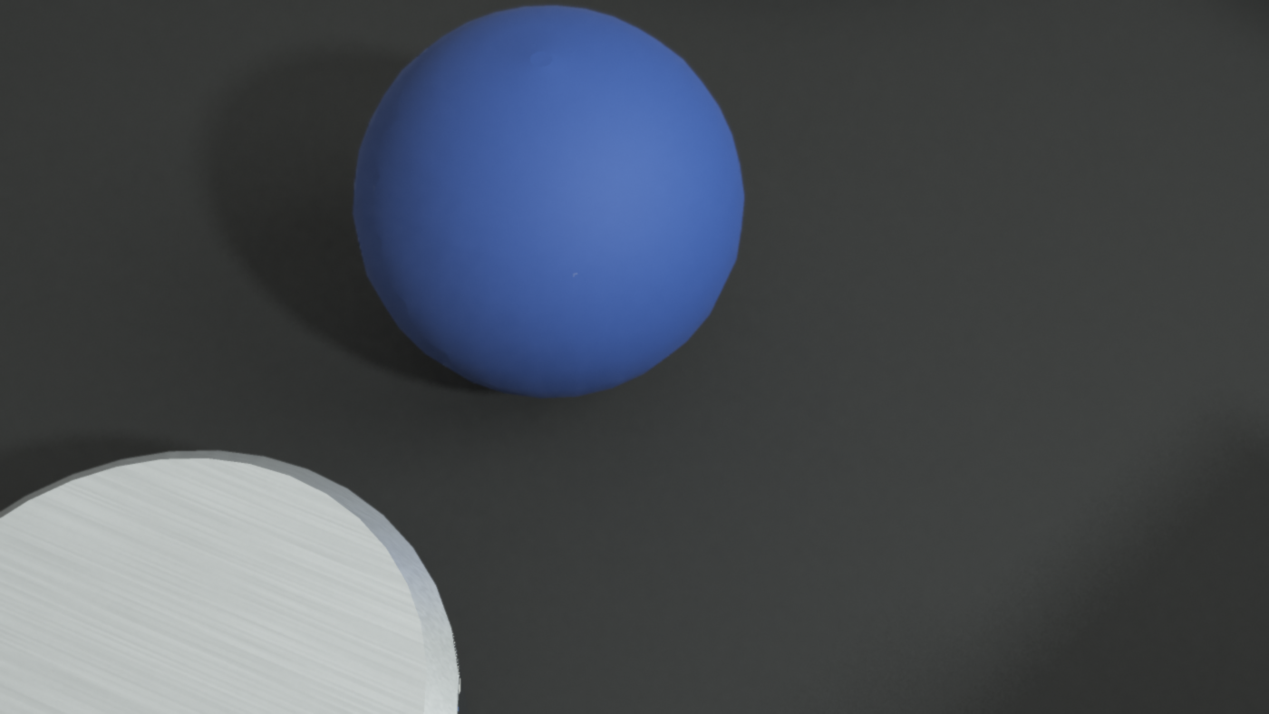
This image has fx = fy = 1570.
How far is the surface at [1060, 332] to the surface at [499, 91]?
About 12.1 cm.
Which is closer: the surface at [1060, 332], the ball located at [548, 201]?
The ball located at [548, 201].
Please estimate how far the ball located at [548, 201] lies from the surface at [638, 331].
About 2.7 cm.
